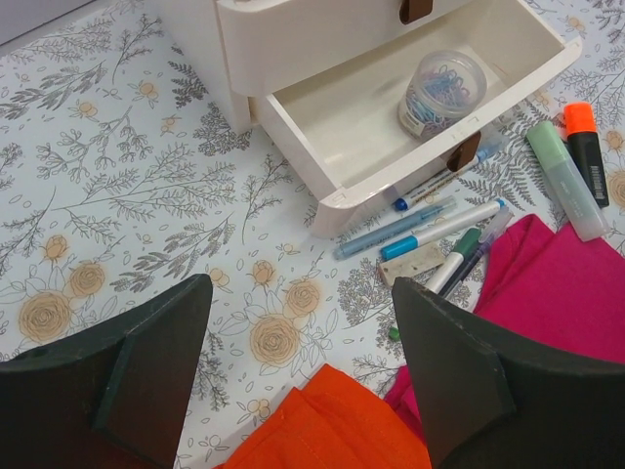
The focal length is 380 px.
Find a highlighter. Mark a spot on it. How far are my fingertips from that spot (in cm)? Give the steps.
Where the fingertips would meet: pixel (301, 284), depth ≈ 14.9 cm
Highlighter: pixel (587, 219), depth ≈ 32.7 cm
Ahead = object depth - fingertip depth = 32.7 - 14.9 = 17.8 cm
Right of the fingertips ≈ 24.6 cm
Down from the fingertips ≈ -3.4 cm
Distance = sqrt(ahead^2 + right^2 + down^2) = sqrt(17.8^2 + 24.6^2 + (-3.4)^2) = 30.6 cm
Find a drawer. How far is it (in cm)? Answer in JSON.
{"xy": [333, 124], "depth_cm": 36.3}
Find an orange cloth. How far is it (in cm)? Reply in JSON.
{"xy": [330, 424], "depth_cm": 26.3}
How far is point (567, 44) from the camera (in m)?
0.315
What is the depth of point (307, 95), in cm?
37.0
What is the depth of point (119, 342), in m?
0.082
